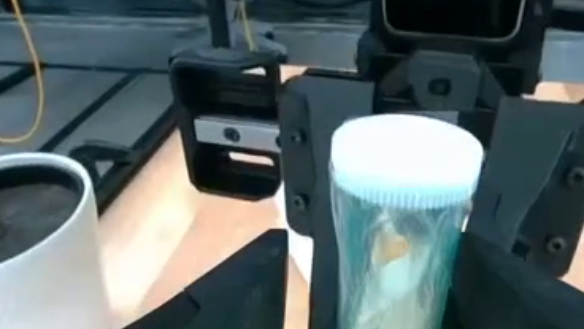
estimated depth of the surface at (232, 267) (centimetres): 8.5
Distance (the surface at (138, 110), the surface at (119, 124)) (centimetres): 14.4
how much farther the surface at (32, 85) is than the surface at (308, 89) (centimetres): 275.6
farther target (the surface at (138, 110), the surface at (186, 309)): surface at (138, 110)
lens-to-surface at (119, 124) distance (centimetres): 250.1
